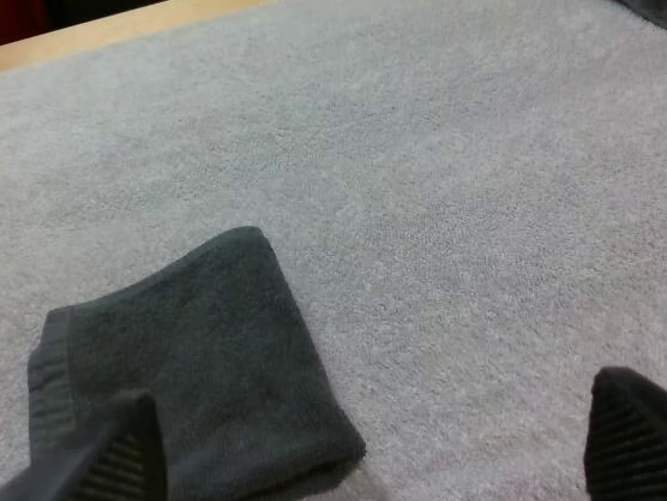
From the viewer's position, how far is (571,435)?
1.122 ft

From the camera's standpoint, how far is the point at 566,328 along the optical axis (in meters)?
0.383

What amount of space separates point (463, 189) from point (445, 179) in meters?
0.015

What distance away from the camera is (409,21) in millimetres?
618

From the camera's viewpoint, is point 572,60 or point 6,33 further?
point 6,33

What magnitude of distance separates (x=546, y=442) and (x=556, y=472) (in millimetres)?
15

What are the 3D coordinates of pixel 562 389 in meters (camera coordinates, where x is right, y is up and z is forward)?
(0.112, -0.068, 0.359)

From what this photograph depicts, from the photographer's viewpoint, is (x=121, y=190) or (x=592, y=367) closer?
(x=592, y=367)

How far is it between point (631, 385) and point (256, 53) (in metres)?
0.568

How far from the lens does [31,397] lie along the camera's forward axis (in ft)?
1.225

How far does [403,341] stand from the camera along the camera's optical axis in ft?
1.291

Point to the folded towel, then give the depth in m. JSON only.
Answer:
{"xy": [186, 376], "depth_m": 0.354}

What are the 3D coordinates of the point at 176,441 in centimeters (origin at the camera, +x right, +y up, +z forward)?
(-7.1, -8.7, 33.6)

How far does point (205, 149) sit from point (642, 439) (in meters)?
0.481

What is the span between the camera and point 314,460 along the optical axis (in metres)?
0.325

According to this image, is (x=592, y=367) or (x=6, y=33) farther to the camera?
(x=6, y=33)

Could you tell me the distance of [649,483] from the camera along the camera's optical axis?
83mm

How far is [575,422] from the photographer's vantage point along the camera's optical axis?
346 millimetres
